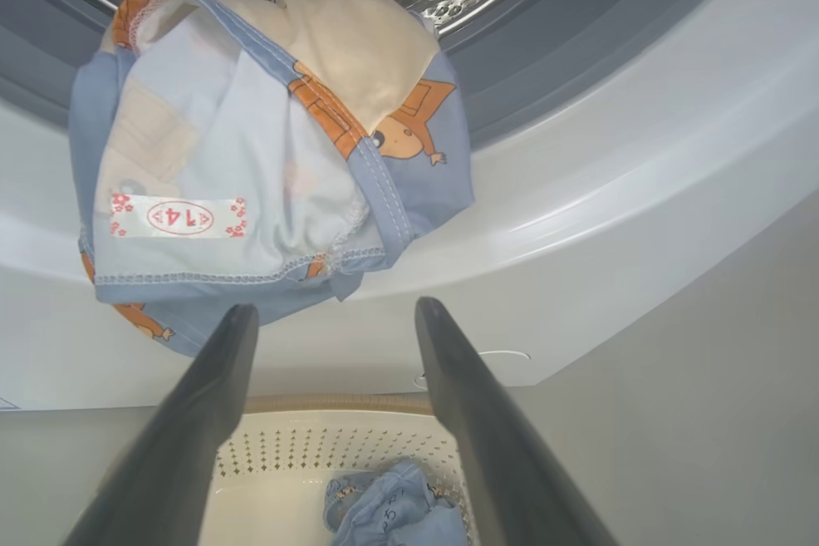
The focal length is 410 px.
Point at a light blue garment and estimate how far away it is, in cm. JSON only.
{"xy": [384, 509], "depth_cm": 32.9}
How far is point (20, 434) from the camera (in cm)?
37.2
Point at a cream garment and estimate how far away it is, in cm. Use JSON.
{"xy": [365, 48], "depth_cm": 17.6}
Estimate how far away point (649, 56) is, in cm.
16.3
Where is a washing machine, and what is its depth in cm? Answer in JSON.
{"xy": [668, 66], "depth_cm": 16.7}
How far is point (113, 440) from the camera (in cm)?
38.0
